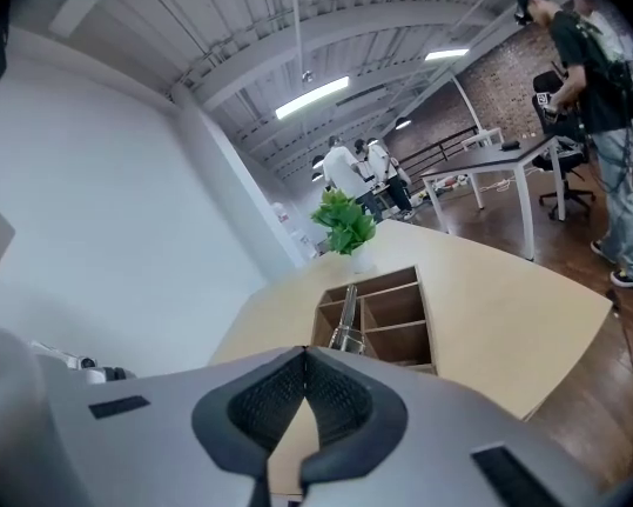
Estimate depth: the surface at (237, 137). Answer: 206.1 cm
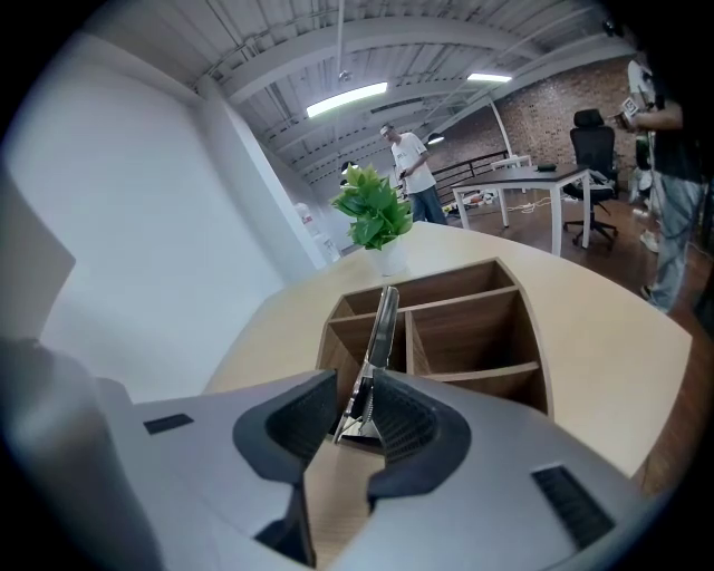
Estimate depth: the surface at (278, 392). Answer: 6.8 cm
